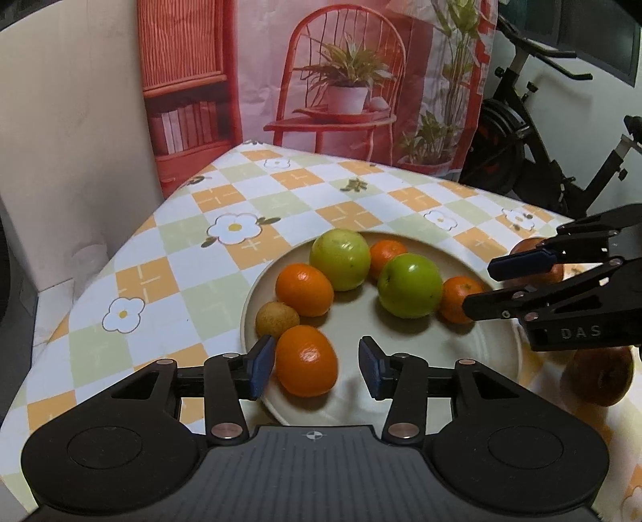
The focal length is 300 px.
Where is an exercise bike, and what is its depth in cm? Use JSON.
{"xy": [496, 166], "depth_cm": 115.2}
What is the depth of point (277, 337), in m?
0.181
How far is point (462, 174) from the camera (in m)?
1.328
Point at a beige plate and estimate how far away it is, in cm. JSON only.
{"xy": [355, 316], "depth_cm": 22.1}
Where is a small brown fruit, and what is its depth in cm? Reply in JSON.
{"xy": [275, 318], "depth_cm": 18.3}
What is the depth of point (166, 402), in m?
0.068
